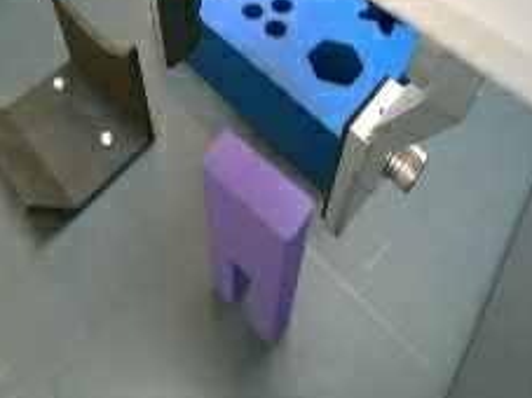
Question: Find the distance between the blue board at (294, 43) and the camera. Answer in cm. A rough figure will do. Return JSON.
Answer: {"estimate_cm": 29}

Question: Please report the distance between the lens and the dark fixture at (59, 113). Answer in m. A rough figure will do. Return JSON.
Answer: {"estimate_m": 0.32}

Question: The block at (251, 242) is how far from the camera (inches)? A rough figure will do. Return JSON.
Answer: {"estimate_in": 7}

